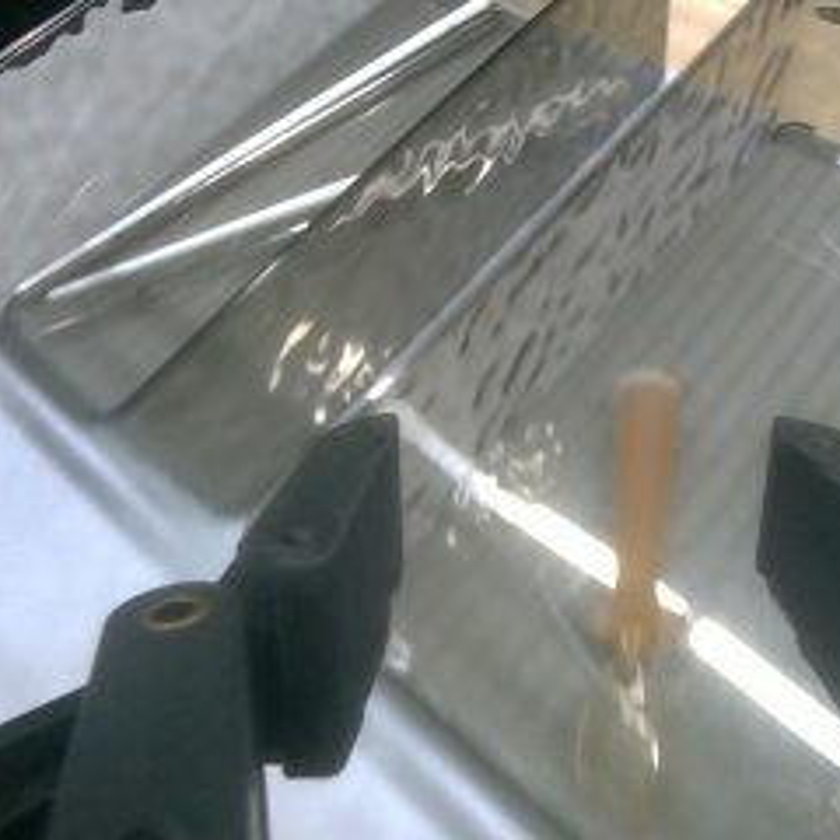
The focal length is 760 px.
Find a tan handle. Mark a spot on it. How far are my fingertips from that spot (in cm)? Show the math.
Where the fingertips would meet: pixel (573, 464), depth: about 11.2 cm
Tan handle: pixel (645, 453), depth: about 23.3 cm
Ahead = object depth - fingertip depth = 23.3 - 11.2 = 12.1 cm
Right of the fingertips: about 3.2 cm
Down from the fingertips: about 0.4 cm
Total distance = sqrt(ahead^2 + right^2 + down^2) = sqrt(12.1^2 + 3.2^2 + 0.4^2) = 12.5 cm
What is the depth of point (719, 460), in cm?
24.2
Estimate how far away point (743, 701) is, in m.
0.209
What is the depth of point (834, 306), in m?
0.264
